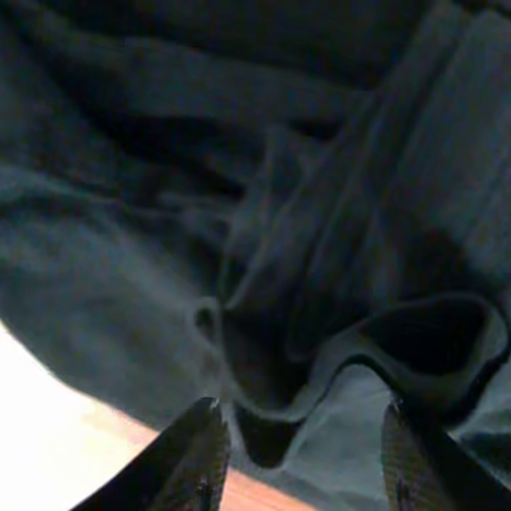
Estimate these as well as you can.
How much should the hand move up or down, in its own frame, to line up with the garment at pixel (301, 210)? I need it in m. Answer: Up 0.033 m.
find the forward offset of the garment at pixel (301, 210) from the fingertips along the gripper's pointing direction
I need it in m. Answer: About 0.038 m.
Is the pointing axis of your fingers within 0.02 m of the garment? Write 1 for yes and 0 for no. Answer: 0
